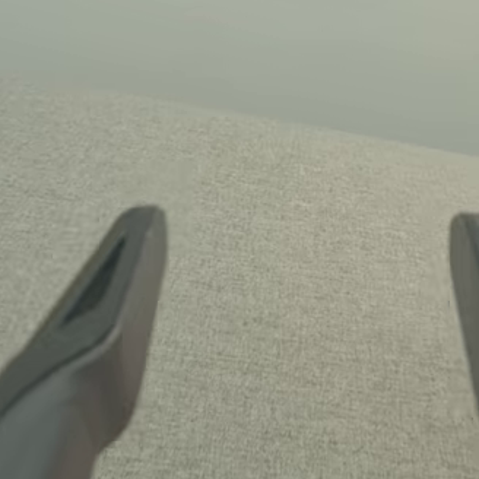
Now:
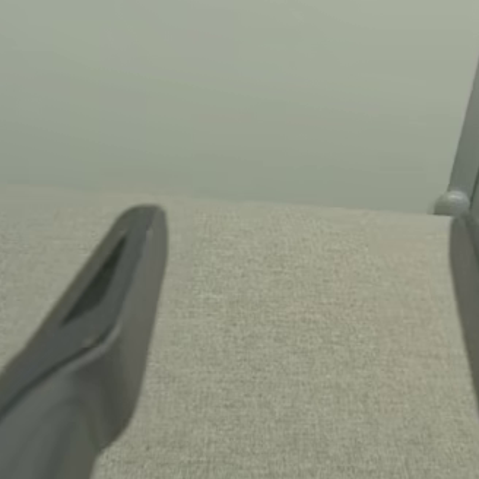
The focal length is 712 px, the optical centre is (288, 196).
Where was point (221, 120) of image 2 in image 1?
[301, 58]
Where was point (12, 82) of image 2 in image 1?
[103, 1]
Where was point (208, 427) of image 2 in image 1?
[296, 311]
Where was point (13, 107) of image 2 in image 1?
[102, 26]
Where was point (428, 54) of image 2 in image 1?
out of view
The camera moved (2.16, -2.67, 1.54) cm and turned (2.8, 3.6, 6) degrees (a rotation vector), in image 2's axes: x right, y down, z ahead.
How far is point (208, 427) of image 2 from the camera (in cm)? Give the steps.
In image 1: (296, 311)
Lens distortion: small
With the camera's turn undone = (296, 311) rotated by (-2.8, -3.6, -6) degrees = (265, 348)
Shift in y = 348 - 427 = -79 px
Pixels from centre = 348 - 196 = 152 px
Depth = (focal length * move down - pixels from centre * move ahead) / shift = (712 * (-2.67) - 152 * 1.54) / (-79) = (-1901.04 - 234.08) / (-79) = -2135.12 / (-79) = 27.0 cm
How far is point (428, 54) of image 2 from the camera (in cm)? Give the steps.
In image 1: out of view, so can't triangulate
Depth: about 69.9 cm
